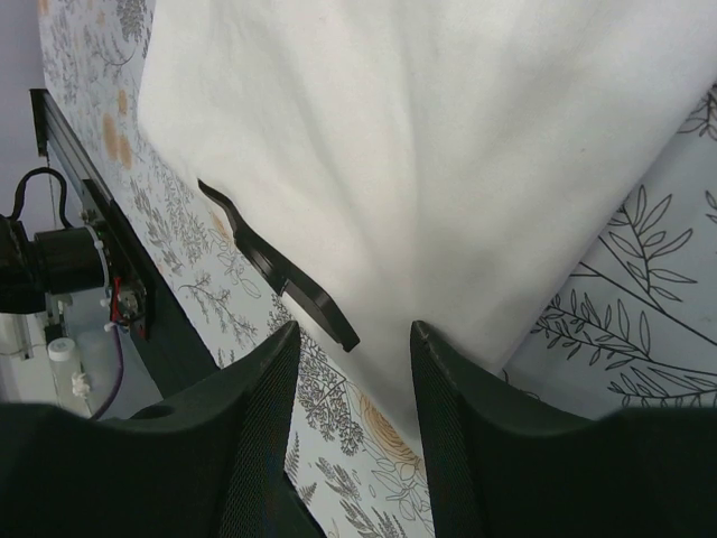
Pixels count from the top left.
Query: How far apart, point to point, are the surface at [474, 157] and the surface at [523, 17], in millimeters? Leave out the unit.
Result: 35
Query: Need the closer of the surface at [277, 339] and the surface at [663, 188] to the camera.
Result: surface at [663, 188]
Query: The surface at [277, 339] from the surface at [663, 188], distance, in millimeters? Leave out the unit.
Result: 100
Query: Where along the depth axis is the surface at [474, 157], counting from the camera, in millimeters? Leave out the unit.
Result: 121
